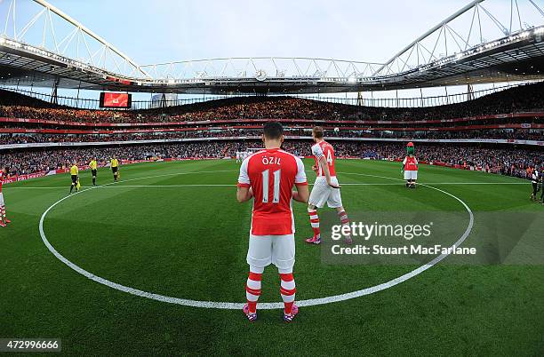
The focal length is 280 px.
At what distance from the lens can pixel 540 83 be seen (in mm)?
49625

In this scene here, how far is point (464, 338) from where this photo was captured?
138 inches

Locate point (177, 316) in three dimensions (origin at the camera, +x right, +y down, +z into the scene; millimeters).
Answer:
(-1367, 1995, 4055)

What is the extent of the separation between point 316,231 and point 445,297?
10.2ft

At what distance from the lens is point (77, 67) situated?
4925 cm

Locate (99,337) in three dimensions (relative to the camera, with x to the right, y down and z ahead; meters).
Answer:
(-2.23, 2.06, 3.63)

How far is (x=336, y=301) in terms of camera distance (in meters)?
4.38

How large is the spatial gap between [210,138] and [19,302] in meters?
68.7

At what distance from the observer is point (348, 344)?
3414 mm

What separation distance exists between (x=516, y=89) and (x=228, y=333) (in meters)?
71.2

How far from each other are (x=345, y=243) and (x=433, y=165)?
41747 mm

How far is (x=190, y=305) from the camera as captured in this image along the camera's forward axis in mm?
4332

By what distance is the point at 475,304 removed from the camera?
14.1ft

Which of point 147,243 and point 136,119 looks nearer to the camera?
point 147,243

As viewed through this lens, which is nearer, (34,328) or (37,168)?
(34,328)

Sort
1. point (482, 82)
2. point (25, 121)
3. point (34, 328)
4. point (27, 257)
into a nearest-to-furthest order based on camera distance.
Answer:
point (34, 328)
point (27, 257)
point (25, 121)
point (482, 82)

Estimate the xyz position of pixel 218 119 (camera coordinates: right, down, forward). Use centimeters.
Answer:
(-1455, -1599, 7600)

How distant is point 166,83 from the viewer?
6700 centimetres

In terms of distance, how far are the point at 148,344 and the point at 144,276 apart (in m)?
2.13

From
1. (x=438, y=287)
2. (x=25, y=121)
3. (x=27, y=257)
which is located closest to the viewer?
(x=438, y=287)

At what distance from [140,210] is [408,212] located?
10198mm

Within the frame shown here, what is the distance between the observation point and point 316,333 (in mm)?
3654

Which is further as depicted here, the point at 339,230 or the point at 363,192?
the point at 363,192
